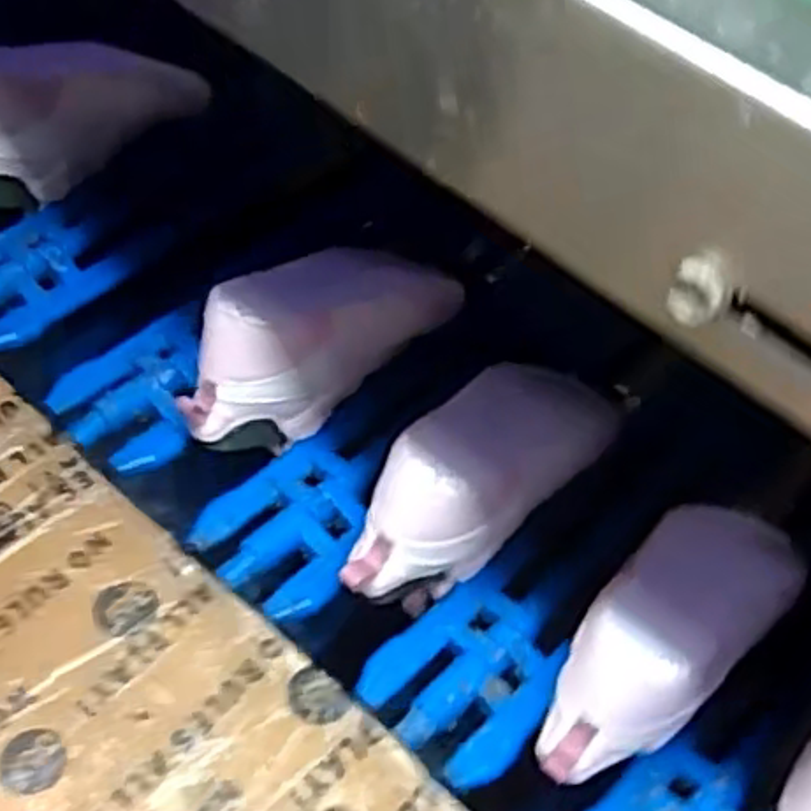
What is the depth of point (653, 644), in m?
0.525
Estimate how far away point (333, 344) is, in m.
0.637
